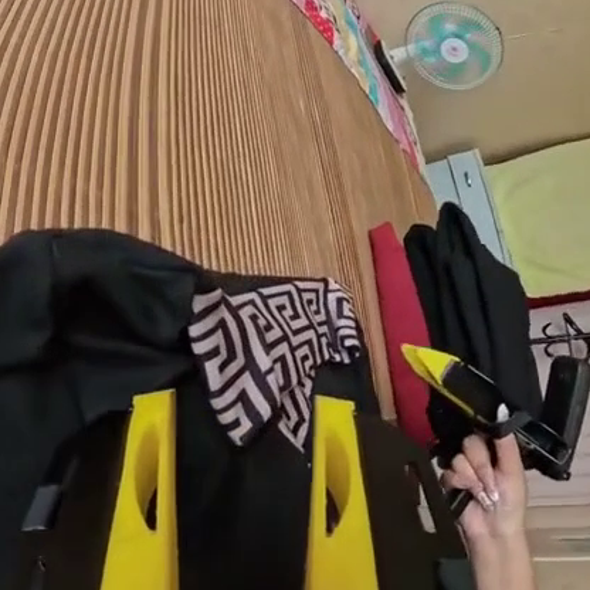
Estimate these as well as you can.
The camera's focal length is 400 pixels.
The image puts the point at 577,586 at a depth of 101.8 cm.
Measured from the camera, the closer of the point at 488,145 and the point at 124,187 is the point at 124,187.
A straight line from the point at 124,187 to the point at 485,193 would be 247.5 cm long.
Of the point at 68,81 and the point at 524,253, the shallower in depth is the point at 68,81.
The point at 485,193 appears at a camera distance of 230.6 cm.
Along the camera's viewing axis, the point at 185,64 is 35.6 cm out.
